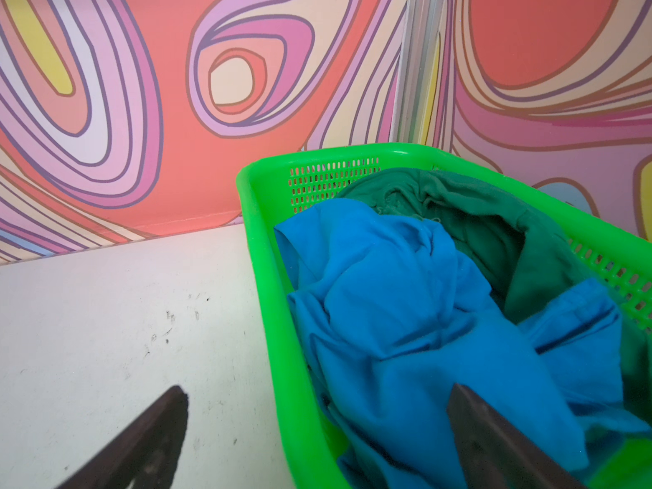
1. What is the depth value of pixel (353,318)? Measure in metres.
0.160 metres
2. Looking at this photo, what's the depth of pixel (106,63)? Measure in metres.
0.316 metres
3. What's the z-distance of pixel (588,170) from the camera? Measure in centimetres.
25.2 centimetres
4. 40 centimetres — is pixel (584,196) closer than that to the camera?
Yes
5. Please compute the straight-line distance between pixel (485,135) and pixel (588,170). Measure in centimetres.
11.5 centimetres
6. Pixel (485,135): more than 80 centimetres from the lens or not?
No
